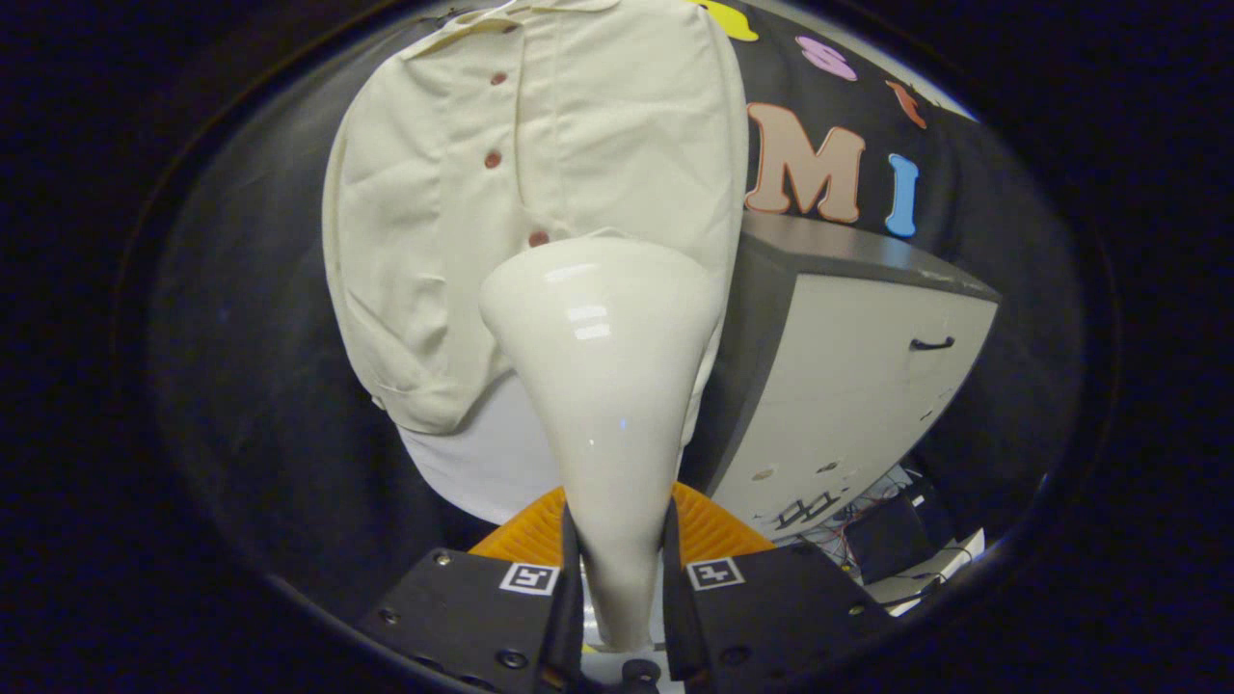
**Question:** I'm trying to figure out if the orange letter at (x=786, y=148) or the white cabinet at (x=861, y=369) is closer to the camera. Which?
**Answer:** the white cabinet

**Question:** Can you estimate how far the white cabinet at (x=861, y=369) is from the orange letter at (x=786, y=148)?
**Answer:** 0.531m

